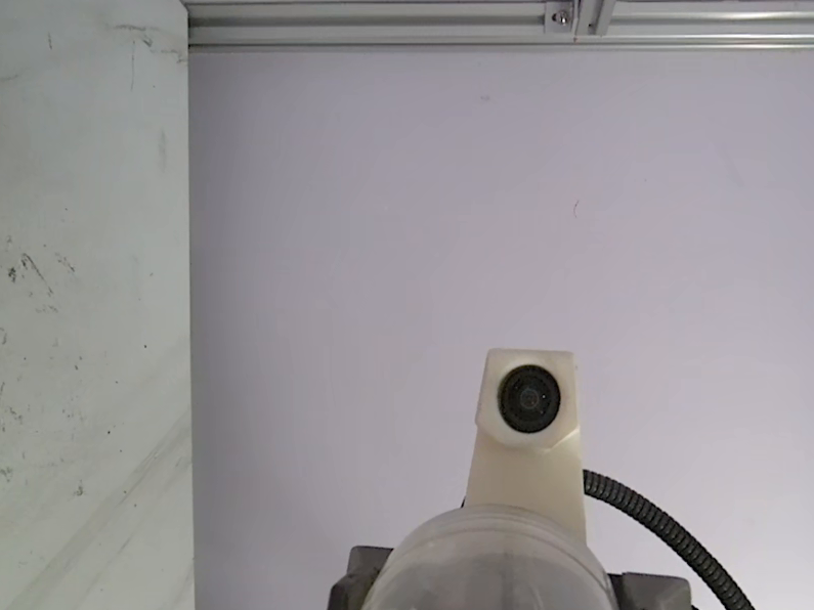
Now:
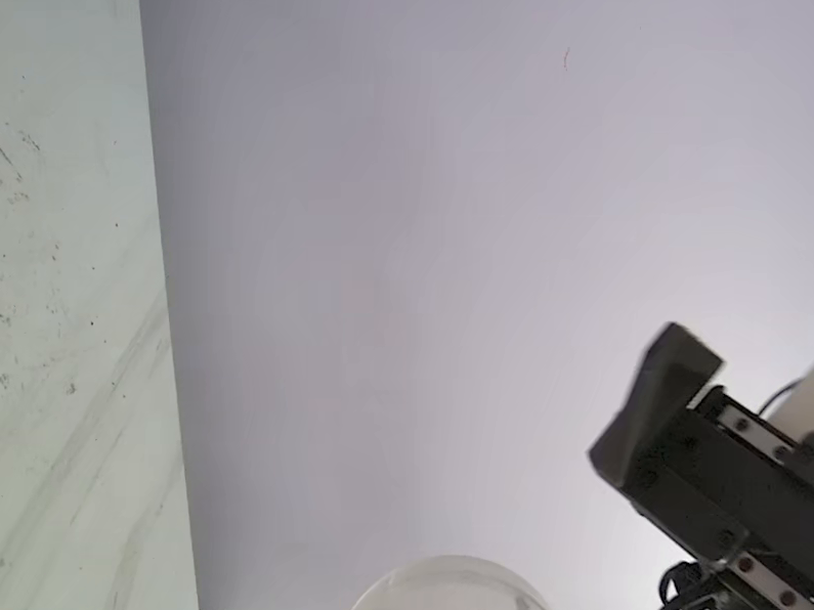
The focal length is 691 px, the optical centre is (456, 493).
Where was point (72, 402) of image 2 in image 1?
[78, 504]
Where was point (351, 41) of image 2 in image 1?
[378, 195]
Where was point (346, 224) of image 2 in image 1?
[367, 355]
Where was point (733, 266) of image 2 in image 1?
[749, 395]
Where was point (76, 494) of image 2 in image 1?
[71, 596]
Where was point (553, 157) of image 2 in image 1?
[565, 293]
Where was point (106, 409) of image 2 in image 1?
[115, 516]
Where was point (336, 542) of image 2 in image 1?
out of view
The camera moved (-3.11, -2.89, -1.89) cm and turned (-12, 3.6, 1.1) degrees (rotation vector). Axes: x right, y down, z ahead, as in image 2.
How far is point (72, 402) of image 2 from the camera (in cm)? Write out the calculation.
In image 1: (78, 504)
Lens distortion: small
With the camera's turn undone = (78, 504) rotated by (12, -3.6, -1.1) degrees = (11, 363)
Parallax in x = 11 − 72 = -61 px
Pixels from centre = 11 − 456 = -445 px
Depth = (focal length × move right − pixels from centre × move ahead) ÷ parallax = (691 × (-3.11) − (-445) × (-1.89)) ÷ (-61) = (-2149.01 − 841.05) ÷ (-61) = -2990.06 ÷ (-61) = 49.0 cm
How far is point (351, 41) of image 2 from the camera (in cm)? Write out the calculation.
In image 1: (378, 195)
Lens distortion: small, but non-square pixels can throw off triangulation
Estimated depth ≈ 65.8 cm
